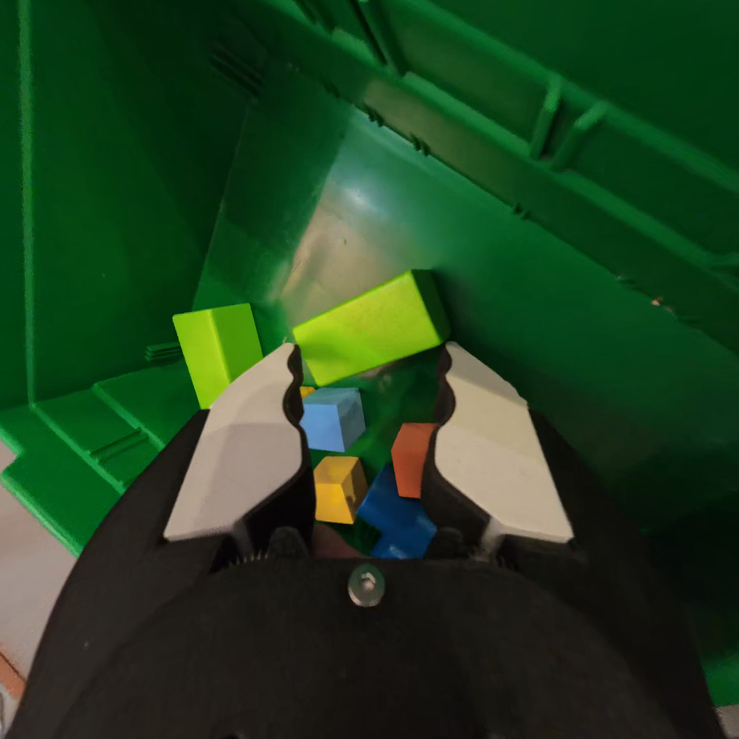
<question>Estimate how far from the lens the point at (277,320) is. No need to be exact. Don't use digits.</question>
<answer>Eighteen centimetres</answer>
<question>Which object has the greater depth, the point at (117,218) or the point at (425,682)?</question>
<answer>The point at (117,218)</answer>
<question>How much distance separates the camera from the point at (502,397)? No need to be exact. Don't use digits.</question>
<answer>Nine centimetres</answer>
<question>8.3 centimetres: is the point at (362,121) farther than that from the camera? Answer yes or no.</question>
<answer>Yes</answer>
<question>How much distance separates the camera from the point at (24,630)? No need to be exact. Don't use digits.</question>
<answer>Seventy-two centimetres</answer>
<question>How far is the point at (117,218) to the point at (24,630)? No need to be exact. Don't use digits.</question>
<answer>One hundred thirteen centimetres</answer>
